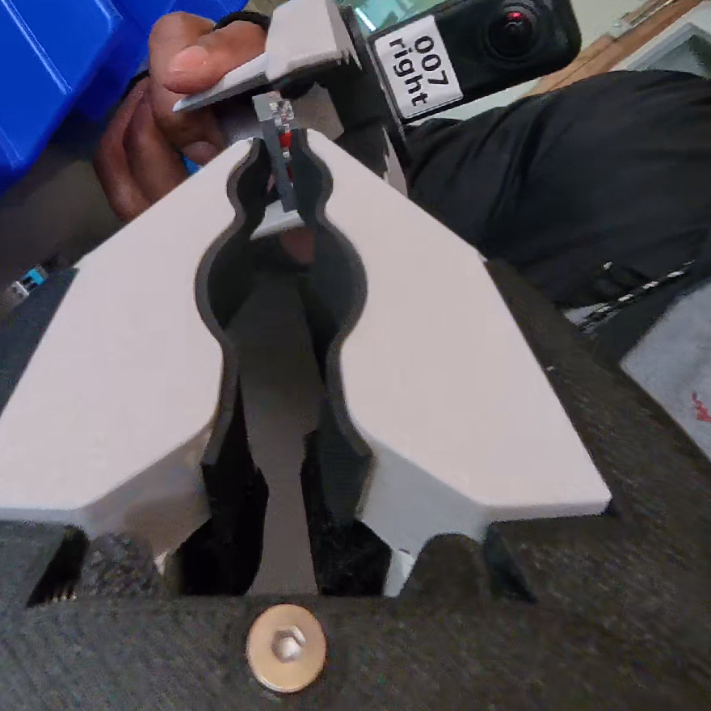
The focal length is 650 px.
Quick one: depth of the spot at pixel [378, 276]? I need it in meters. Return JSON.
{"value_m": 0.093}

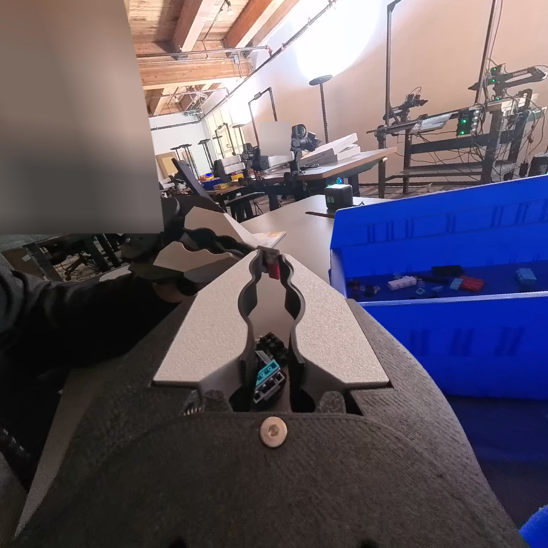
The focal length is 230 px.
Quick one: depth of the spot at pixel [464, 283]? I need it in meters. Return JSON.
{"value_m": 0.266}

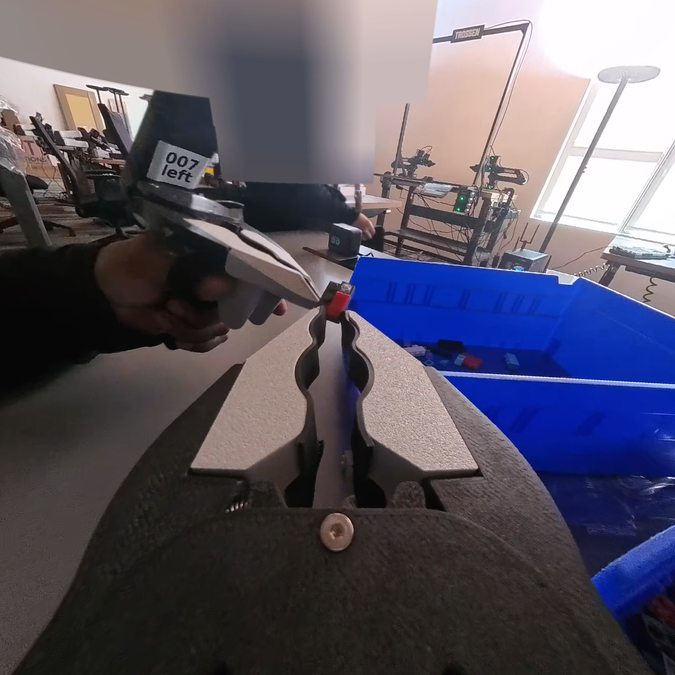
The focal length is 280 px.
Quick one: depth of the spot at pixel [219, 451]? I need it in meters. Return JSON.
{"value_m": 0.068}

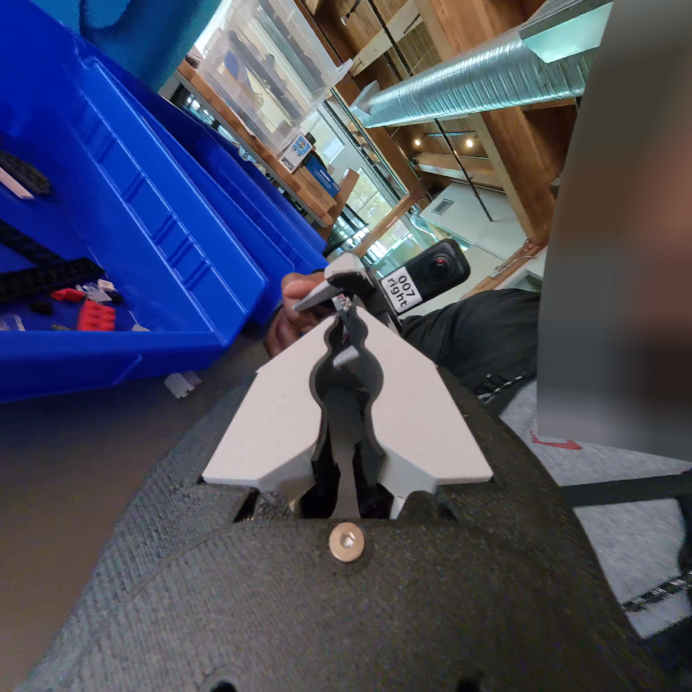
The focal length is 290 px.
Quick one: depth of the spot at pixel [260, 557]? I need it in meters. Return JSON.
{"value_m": 0.048}

